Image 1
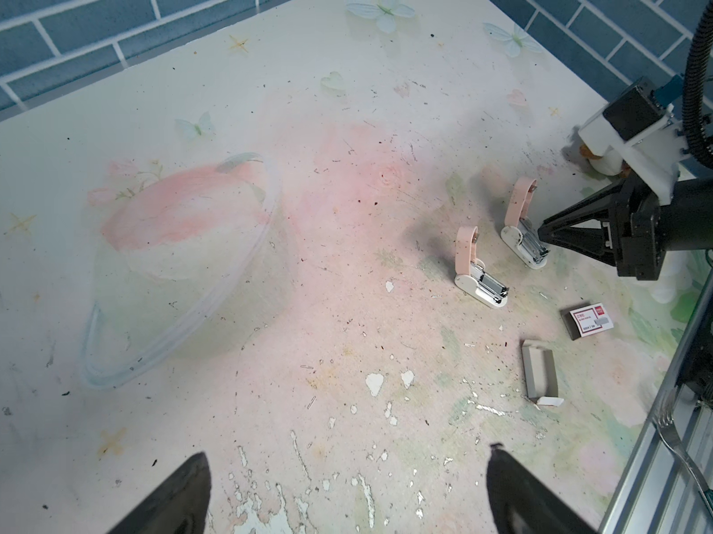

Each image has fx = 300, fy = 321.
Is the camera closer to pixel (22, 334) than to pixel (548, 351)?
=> Yes
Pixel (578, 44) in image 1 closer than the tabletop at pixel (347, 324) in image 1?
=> No
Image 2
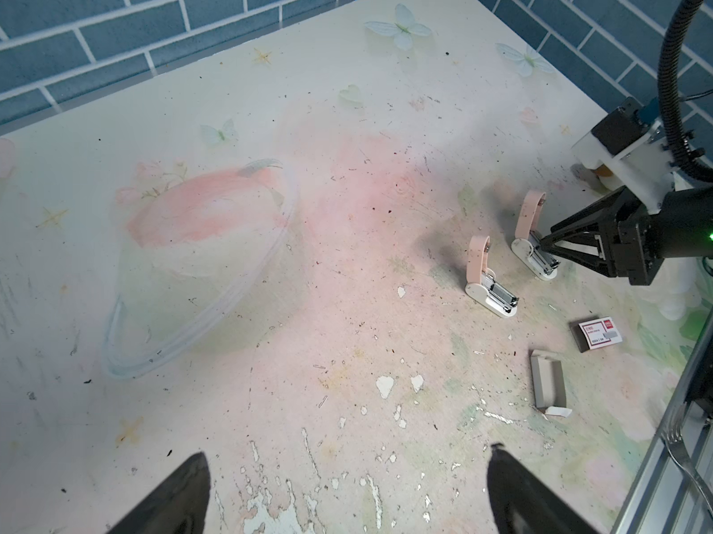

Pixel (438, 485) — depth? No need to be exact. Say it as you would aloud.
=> Twenty-seven centimetres
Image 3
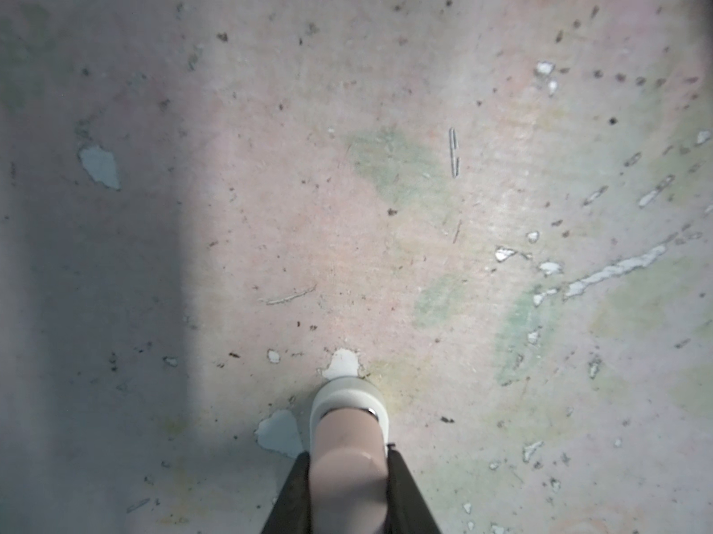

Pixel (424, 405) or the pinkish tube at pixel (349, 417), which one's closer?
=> The pinkish tube at pixel (349, 417)
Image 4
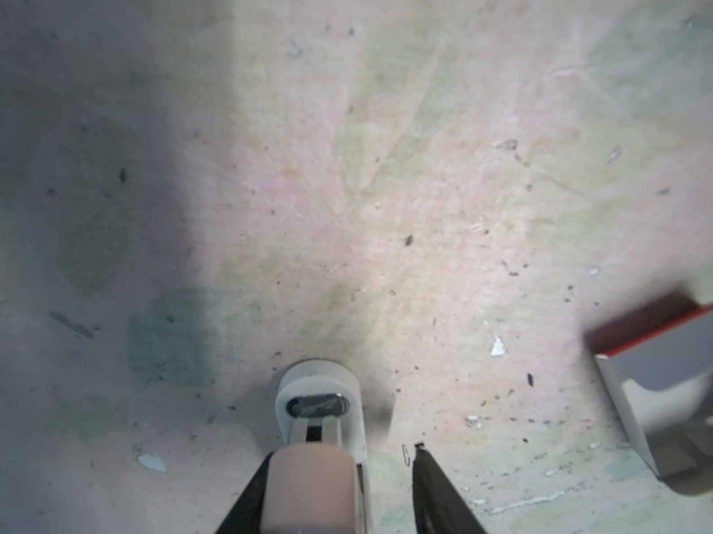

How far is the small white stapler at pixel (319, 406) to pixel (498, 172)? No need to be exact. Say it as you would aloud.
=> Eight centimetres
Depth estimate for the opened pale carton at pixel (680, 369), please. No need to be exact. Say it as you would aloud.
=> Eight centimetres
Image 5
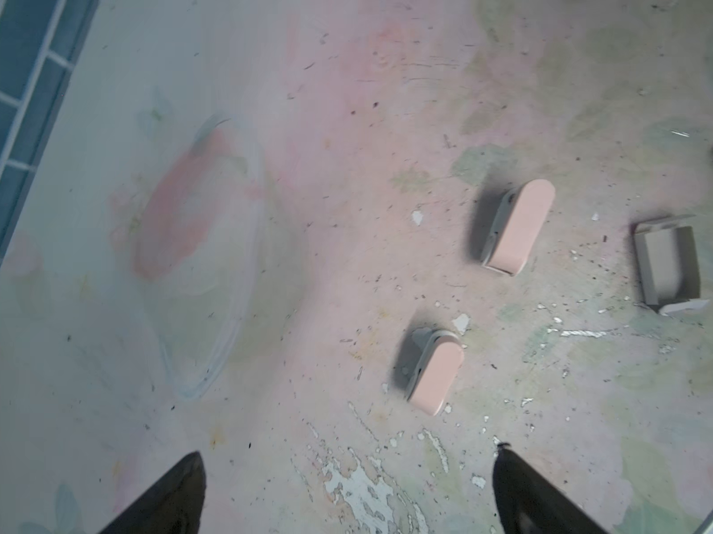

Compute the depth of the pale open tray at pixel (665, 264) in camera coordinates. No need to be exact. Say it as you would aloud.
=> Twenty-four centimetres
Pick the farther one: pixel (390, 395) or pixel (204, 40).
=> Pixel (204, 40)
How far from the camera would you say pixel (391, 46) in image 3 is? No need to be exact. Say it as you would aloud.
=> Eight centimetres
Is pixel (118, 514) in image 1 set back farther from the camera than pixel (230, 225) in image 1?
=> No
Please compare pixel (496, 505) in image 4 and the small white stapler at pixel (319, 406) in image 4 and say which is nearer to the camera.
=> The small white stapler at pixel (319, 406) in image 4
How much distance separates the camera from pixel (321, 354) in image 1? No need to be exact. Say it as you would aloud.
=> Twenty-nine centimetres
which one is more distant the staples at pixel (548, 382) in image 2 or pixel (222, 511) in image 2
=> The staples at pixel (548, 382) in image 2
